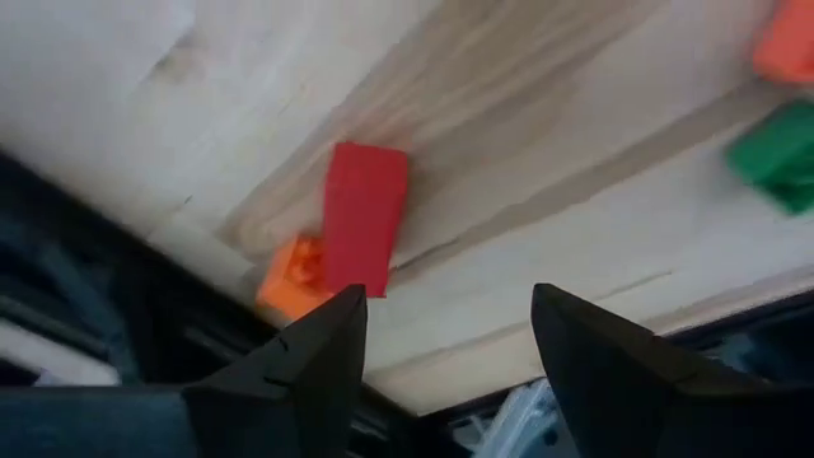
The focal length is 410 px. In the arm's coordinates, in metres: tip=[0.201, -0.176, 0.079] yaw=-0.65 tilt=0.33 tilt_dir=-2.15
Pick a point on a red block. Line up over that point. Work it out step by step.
Red block: at (363, 218)
Spot straight below the gripper: (430, 149)
Offset right in the picture ≈ -0.029 m
Offset up in the picture ≈ -0.015 m
Picture right, in the arm's axes = (cos(yaw), sin(yaw)) = (cos(-0.65), sin(-0.65)) = (0.796, -0.605)
Picture up, in the arm's axes = (-sin(yaw), cos(yaw)) = (0.605, 0.796)
Move = offset right × picture right + offset up × picture up = -0.029 × (0.796, -0.605) + (-0.015) × (0.605, 0.796) = (-0.032, 0.006) m
Goal = tip + move = (0.201, -0.176) + (-0.032, 0.006) = (0.169, -0.170) m
Length of the move = √((-0.032)² + 0.006²) = 0.033 m
Lined up to begin with (within 0.02 m)? 0.033 ≥ 0.02, so no
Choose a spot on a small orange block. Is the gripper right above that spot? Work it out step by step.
Small orange block: at (295, 275)
Spot straight below the gripper: (430, 149)
Offset right in the picture ≈ -0.062 m
Offset up in the picture ≈ -0.051 m
Picture right, in the arm's axes = (cos(yaw), sin(yaw)) = (cos(-0.65), sin(-0.65)) = (0.796, -0.605)
Picture up, in the arm's axes = (-sin(yaw), cos(yaw)) = (0.605, 0.796)
Move = offset right × picture right + offset up × picture up = -0.062 × (0.796, -0.605) + (-0.051) × (0.605, 0.796) = (-0.080, -0.003) m
Goal = tip + move = (0.201, -0.176) + (-0.080, -0.003) = (0.121, -0.179) m
Length of the move = √((-0.080)² + (-0.003)²) = 0.080 m
Lined up (within 0.02 m)? 0.080 ≥ 0.02, so no
